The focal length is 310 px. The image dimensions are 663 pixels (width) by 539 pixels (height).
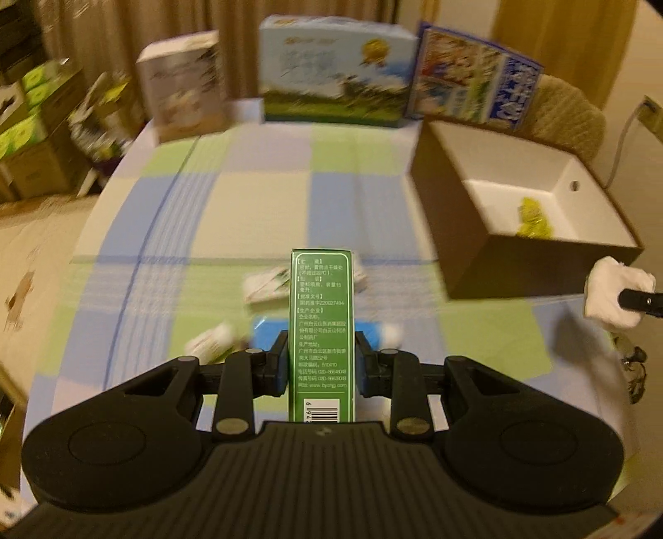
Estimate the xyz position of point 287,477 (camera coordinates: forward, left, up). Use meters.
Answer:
(0.046, 0.007, -0.038)

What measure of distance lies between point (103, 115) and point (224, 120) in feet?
2.155

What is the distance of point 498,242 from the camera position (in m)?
0.262

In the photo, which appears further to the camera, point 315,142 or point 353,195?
point 315,142

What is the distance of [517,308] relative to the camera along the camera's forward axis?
0.344 m

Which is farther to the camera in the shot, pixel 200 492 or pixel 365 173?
pixel 365 173

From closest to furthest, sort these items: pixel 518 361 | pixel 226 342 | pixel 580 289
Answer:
pixel 226 342 → pixel 518 361 → pixel 580 289

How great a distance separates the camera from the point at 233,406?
6.9cm

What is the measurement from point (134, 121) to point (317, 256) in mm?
1099

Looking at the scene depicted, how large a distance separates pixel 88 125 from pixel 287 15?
0.973 metres

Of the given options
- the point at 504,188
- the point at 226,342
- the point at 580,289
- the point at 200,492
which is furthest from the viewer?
the point at 504,188

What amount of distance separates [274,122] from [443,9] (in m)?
0.703

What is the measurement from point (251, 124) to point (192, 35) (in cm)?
100.5

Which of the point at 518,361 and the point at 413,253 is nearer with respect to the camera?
the point at 518,361

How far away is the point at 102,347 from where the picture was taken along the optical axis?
27.2 centimetres

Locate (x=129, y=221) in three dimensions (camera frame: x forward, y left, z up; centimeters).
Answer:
(38.4, 28.2, 6.2)

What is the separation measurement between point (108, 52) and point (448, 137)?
1.612 m

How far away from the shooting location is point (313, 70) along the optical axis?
1.556 ft

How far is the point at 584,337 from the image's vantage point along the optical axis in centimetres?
31.7

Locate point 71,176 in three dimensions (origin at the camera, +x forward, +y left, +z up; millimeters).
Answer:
(817, 924, 319)

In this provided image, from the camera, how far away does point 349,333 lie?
13.6cm

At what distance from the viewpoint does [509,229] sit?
0.433 m

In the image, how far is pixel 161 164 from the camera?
1.524 ft
